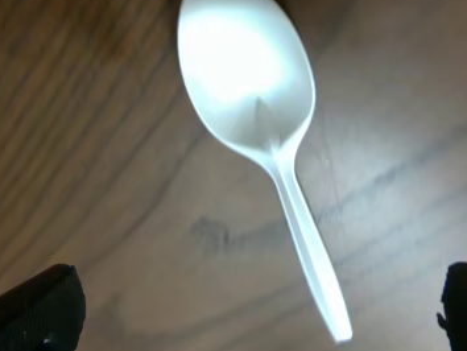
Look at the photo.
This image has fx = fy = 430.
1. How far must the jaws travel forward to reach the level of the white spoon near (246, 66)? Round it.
6 cm.
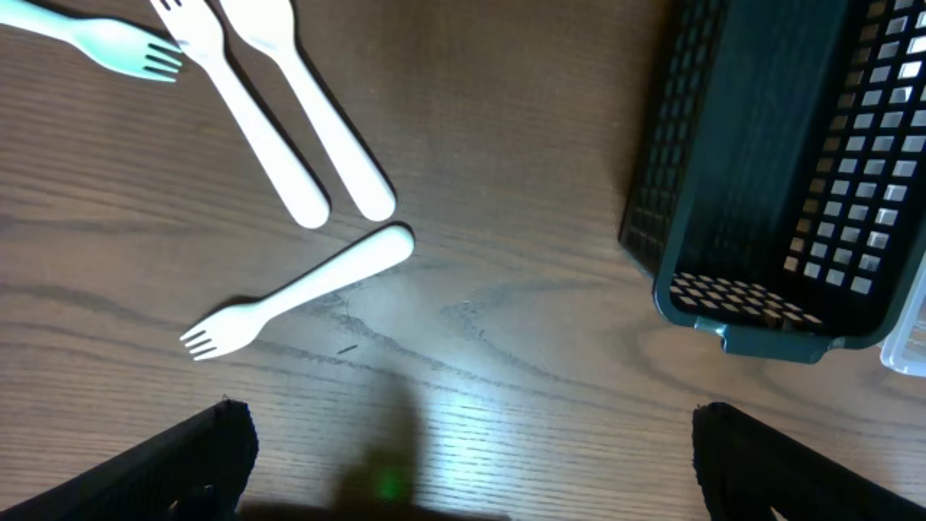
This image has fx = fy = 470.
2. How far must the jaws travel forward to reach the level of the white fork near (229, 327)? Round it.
17 cm.
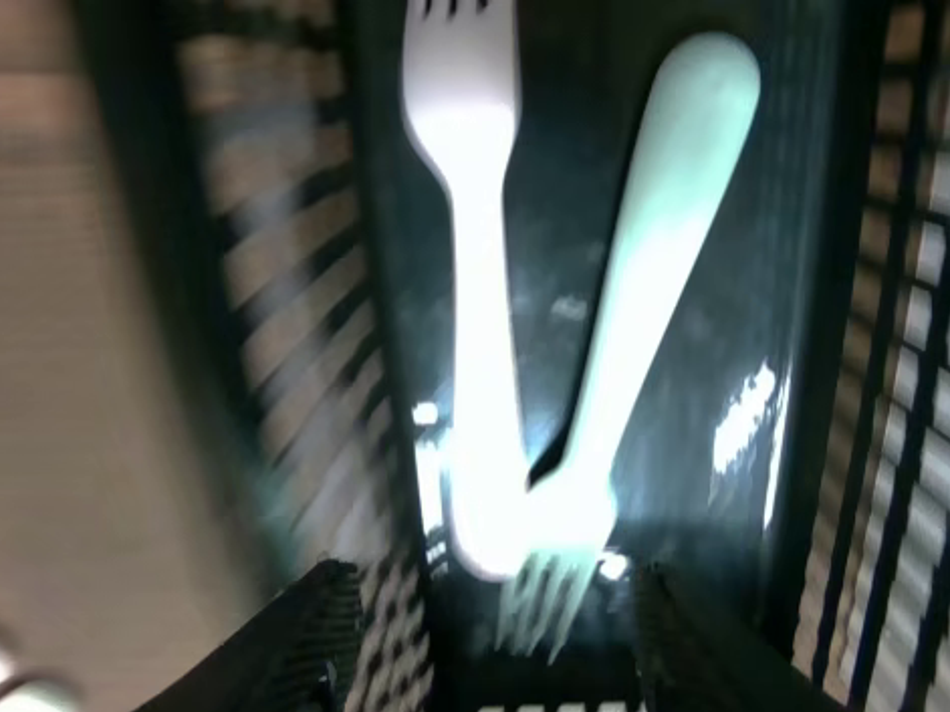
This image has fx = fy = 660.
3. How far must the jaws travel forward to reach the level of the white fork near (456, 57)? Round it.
8 cm.
